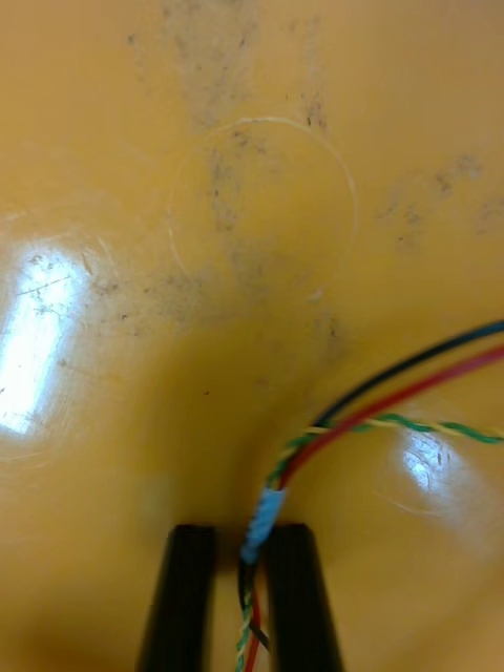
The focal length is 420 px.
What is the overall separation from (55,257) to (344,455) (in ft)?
0.228

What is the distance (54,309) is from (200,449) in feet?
0.135

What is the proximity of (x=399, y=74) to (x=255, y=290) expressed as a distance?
0.131 feet

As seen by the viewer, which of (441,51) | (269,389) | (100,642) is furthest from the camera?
(100,642)

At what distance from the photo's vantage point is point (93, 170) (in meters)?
0.068

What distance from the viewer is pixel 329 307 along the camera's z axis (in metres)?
0.076

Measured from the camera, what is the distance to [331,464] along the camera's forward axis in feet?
0.294

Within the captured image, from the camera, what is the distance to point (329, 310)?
76mm

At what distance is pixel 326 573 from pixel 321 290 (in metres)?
0.073

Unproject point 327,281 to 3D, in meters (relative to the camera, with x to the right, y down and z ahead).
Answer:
(0.015, -0.010, 0.074)

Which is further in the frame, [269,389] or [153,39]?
[269,389]

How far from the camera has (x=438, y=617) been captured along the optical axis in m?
0.108

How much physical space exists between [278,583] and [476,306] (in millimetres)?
66

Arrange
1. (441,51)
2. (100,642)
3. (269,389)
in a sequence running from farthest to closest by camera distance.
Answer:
(100,642), (269,389), (441,51)

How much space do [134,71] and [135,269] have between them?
0.101 ft

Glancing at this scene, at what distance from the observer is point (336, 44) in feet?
0.197

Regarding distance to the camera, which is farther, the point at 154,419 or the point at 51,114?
the point at 154,419

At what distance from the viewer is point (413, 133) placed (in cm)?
6.4

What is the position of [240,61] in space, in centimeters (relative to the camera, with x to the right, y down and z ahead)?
(0.0, -4.1, 6.1)

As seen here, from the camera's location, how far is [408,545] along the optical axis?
9.8 cm

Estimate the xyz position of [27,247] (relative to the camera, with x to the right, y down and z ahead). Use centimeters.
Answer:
(-3.8, -1.6, 7.3)

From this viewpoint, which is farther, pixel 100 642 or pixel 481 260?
pixel 100 642

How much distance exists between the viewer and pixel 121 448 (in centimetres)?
8.9
